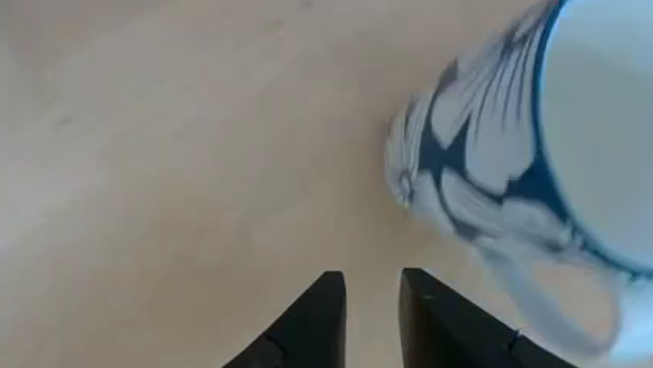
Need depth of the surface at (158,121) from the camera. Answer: That's 0.196 meters.
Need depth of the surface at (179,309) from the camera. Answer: That's 0.193 meters.
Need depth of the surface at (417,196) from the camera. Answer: That's 0.197 meters.
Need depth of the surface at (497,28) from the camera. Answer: That's 0.249 meters.
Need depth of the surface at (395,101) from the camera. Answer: That's 0.229 meters.
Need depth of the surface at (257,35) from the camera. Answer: That's 0.211 meters.
